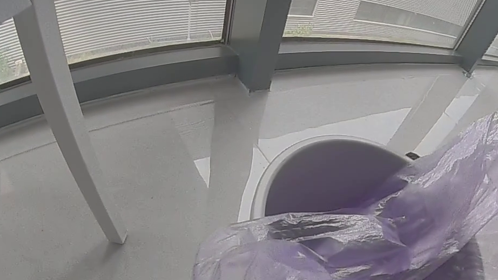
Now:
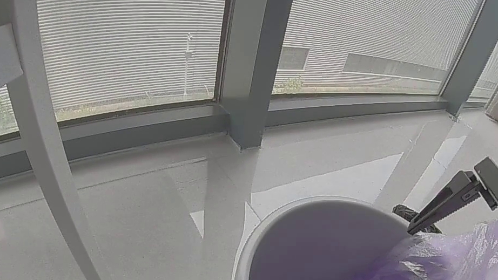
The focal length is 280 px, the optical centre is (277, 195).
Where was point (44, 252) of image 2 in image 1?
[52, 197]
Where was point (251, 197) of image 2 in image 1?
[259, 143]
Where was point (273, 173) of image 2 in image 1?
[282, 118]
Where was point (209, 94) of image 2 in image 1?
[216, 37]
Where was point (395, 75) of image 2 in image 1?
[409, 26]
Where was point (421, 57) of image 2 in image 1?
[437, 11]
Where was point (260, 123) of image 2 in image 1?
[269, 66]
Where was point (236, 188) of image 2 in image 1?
[244, 132]
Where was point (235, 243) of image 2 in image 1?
[243, 185]
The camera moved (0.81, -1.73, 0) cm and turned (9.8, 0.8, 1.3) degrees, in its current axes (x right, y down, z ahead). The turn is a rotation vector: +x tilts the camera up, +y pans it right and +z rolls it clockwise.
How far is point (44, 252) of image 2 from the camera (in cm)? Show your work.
Match in image 1: (52, 197)
Lens distortion: too large to triangulate
Depth by eye ≈ 39.2 cm
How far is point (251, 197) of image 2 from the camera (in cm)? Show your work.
Match in image 1: (259, 143)
Lens distortion: small
Without the rotation = (259, 143) rotated by (-9.8, -0.8, -1.3) degrees = (255, 192)
Disparity in y = 192 - 197 = -5 px, too small to triangulate
Depth by eye ≈ 61.0 cm
